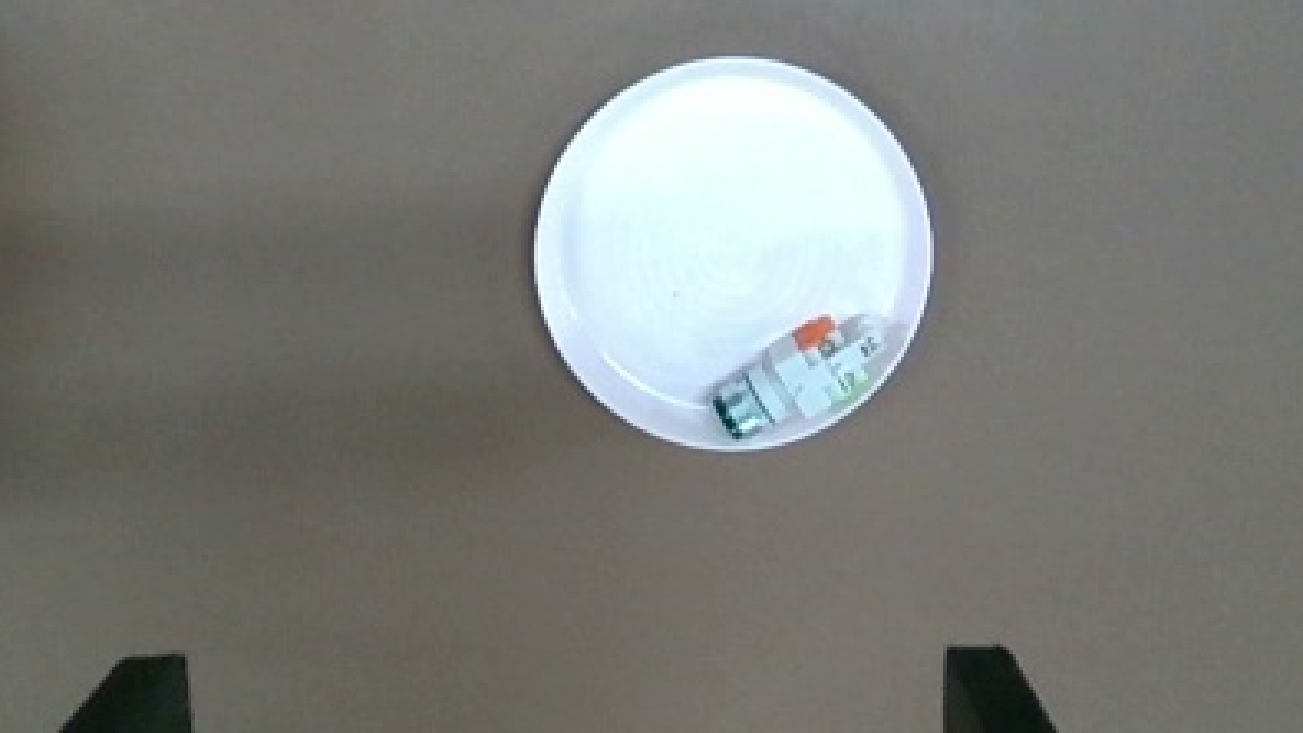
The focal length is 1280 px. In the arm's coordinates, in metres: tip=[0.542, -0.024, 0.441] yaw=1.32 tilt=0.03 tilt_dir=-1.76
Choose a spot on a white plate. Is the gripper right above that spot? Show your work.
White plate: pixel (681, 239)
Where the gripper would land: (645, 227)
Gap right in the image ≈ 0.016 m
Gap up in the image ≈ -0.006 m
Image right, in the arm's axes = (cos(yaw), sin(yaw)) = (cos(1.32), sin(1.32)) = (0.248, 0.969)
Image up, in the arm's axes = (-sin(yaw), cos(yaw)) = (-0.969, 0.248)
Move = gap right * image right + gap up * image up = 0.016 * (0.248, 0.969) + (-0.006) * (-0.969, 0.248) = (0.010, 0.014) m
New position = tip + move = (0.542, -0.024) + (0.010, 0.014) = (0.552, -0.010) m
Length of the move = sqrt(0.010^2 + 0.014^2) = 0.017 m
Lined up (within 0.02 m)? 0.017 < 0.02, so yes
